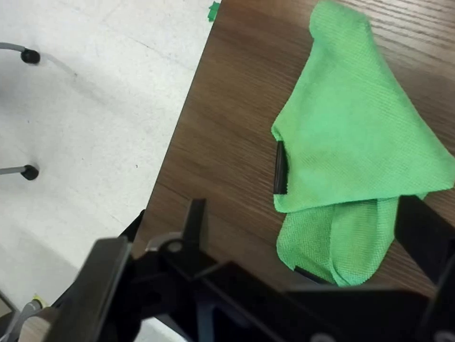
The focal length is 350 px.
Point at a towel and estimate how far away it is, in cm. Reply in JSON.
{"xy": [358, 128], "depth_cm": 27.6}
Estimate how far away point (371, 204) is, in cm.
28.6
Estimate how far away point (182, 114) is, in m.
0.360
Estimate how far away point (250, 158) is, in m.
0.338
